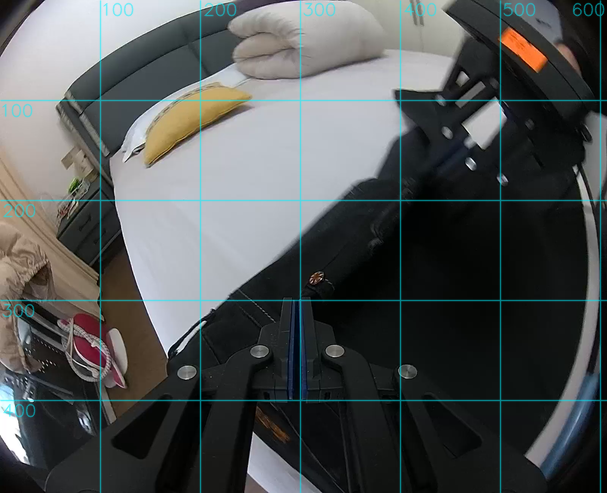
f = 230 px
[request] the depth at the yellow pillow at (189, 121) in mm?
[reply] about 659 mm
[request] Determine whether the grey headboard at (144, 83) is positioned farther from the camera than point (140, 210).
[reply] yes
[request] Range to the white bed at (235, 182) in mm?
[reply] about 429 mm
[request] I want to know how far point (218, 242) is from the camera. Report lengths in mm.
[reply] about 339 mm
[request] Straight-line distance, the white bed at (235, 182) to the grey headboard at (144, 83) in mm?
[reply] about 1654 mm
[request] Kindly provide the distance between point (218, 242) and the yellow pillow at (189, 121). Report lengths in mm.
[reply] about 582 mm
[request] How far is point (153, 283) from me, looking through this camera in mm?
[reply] about 324 mm
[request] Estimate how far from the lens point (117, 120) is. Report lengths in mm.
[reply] about 1177 mm
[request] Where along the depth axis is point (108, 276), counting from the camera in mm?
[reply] about 1411 mm
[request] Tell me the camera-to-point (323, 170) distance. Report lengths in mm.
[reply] about 382 mm
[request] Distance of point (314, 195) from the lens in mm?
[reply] about 348 mm
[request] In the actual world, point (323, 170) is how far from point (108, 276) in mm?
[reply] about 1880 mm
